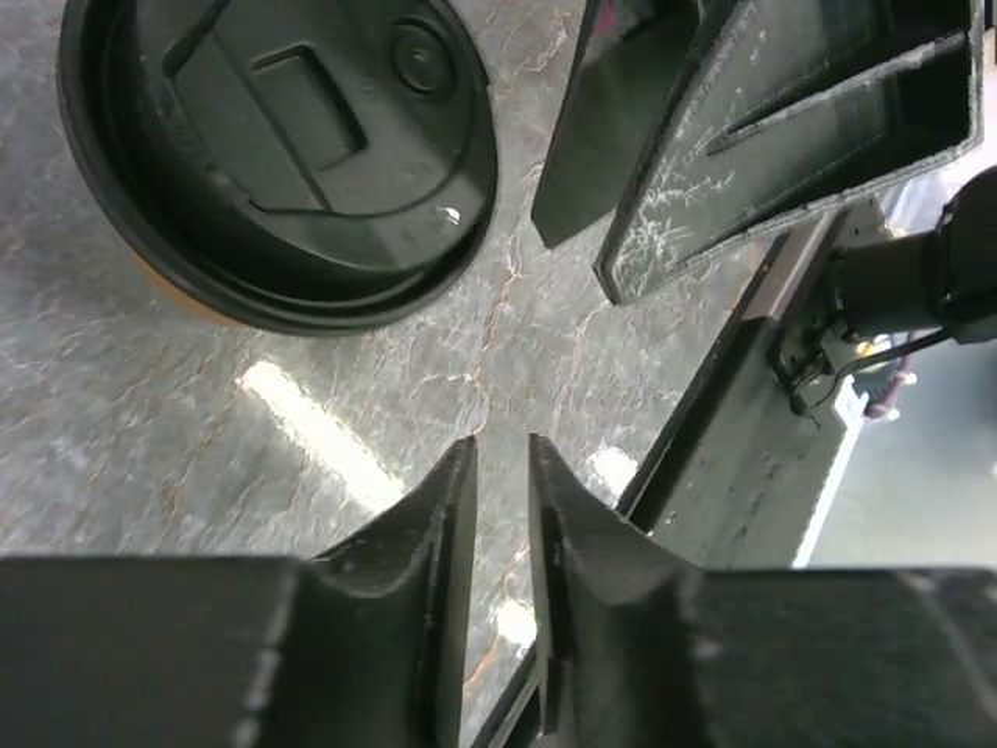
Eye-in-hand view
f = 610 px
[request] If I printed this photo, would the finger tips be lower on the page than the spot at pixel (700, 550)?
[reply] No
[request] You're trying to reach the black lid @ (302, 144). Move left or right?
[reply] Left
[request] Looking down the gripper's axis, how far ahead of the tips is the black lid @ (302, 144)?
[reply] Around 2.3 centimetres
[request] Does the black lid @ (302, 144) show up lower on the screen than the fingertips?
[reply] No
